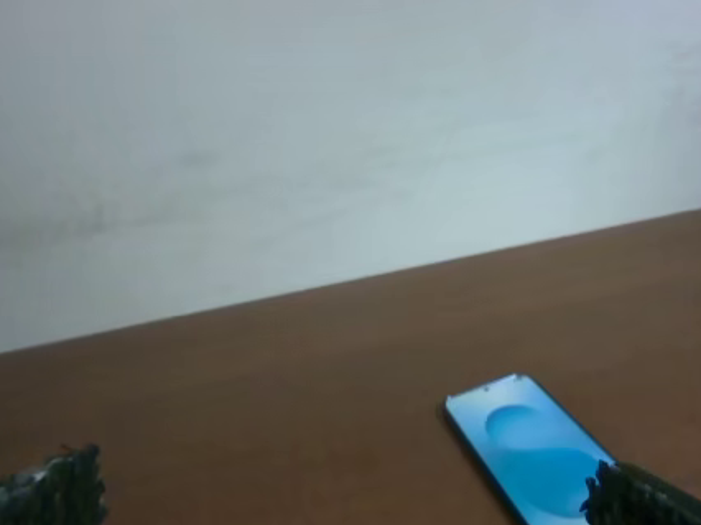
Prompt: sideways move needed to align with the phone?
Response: Probably 12.1 cm to the right.

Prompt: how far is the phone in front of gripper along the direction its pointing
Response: Something like 19.7 cm.

